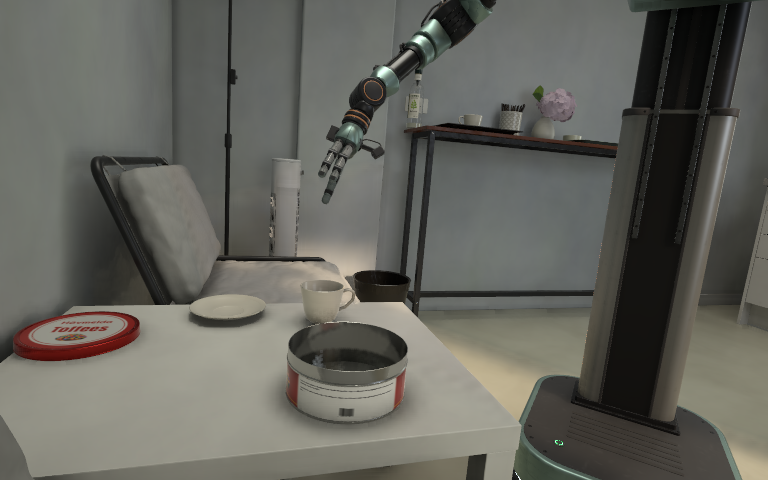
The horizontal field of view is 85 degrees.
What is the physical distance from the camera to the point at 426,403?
0.639 metres

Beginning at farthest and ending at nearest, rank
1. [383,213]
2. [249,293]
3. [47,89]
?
[383,213], [249,293], [47,89]

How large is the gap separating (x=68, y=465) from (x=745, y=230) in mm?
3923

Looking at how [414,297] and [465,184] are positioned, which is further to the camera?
[465,184]

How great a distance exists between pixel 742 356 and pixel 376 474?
209.6cm

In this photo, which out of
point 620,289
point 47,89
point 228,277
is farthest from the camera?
point 228,277

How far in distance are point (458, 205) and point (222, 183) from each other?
4.116 ft

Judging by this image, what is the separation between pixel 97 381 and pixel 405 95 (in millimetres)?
1921

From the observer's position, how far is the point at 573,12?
237.2cm

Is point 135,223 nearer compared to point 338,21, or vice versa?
point 135,223

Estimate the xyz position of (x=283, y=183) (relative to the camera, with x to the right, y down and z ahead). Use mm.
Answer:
(-438, -247, 1847)

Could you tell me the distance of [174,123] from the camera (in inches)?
76.36

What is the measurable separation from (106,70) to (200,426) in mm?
1026

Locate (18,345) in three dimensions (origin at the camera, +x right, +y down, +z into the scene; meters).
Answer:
(-0.590, 0.170, 0.683)

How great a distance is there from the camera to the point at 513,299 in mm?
2598

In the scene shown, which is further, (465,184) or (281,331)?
(465,184)

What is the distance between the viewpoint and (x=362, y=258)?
223.6cm

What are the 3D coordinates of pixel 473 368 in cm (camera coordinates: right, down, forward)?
(37.4, 53.7, 177.0)

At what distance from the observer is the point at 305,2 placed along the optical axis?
1.939 meters

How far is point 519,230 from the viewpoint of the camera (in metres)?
2.535

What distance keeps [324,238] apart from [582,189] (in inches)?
63.58

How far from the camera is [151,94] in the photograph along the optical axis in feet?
5.147

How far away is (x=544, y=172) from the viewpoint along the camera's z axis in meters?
2.509
